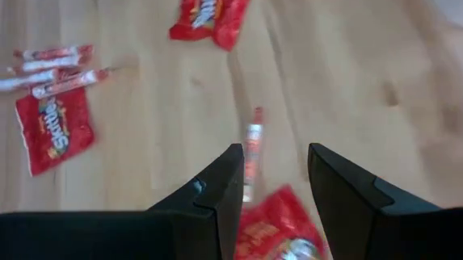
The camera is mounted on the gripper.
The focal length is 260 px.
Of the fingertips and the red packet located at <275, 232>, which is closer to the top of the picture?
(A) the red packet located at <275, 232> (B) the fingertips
(B)
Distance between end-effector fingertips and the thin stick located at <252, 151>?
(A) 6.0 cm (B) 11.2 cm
(B)
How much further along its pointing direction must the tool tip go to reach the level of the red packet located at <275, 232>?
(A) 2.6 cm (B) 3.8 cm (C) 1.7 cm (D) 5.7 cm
(D)
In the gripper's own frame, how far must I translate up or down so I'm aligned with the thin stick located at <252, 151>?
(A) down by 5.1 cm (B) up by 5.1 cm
(A)
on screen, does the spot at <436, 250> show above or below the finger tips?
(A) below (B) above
(A)
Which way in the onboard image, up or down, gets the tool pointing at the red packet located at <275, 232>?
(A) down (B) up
(A)
